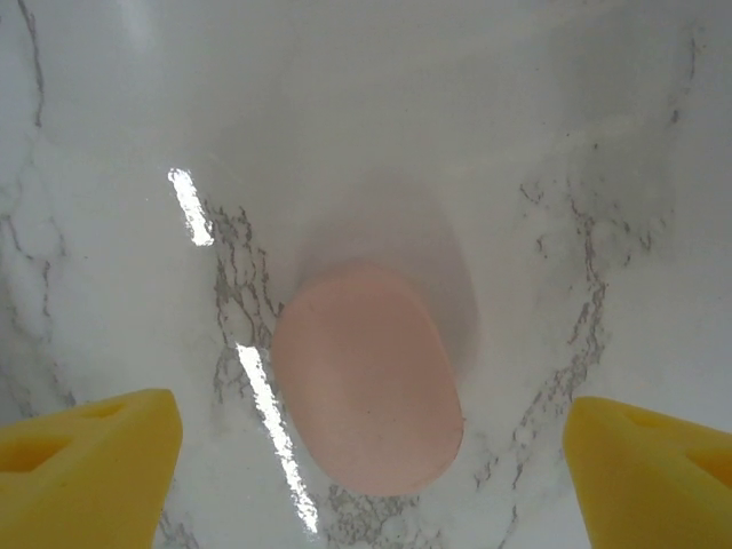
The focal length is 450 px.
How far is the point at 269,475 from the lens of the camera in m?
0.140

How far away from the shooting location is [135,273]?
0.124 metres

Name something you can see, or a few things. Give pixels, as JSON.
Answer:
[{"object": "pink oval charging case", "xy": [368, 379]}]

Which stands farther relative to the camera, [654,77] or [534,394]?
[534,394]

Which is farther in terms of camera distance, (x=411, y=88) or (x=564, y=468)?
(x=564, y=468)

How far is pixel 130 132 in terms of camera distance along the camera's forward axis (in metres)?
0.114

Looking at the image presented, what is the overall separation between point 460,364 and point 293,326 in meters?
0.050

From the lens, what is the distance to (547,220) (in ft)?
0.383

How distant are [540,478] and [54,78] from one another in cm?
17.6

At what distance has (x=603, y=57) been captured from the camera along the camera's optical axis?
10.6 centimetres

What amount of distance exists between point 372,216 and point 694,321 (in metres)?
0.094

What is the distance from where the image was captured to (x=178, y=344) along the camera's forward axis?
129mm

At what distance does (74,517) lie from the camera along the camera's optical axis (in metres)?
0.062

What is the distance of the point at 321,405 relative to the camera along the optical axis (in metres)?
0.112

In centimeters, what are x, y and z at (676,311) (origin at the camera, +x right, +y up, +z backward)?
(8.7, -1.1, -12.2)

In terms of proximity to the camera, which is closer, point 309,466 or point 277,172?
point 277,172

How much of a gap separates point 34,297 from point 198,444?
0.064 m

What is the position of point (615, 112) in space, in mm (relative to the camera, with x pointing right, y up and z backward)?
(63, 40, -110)
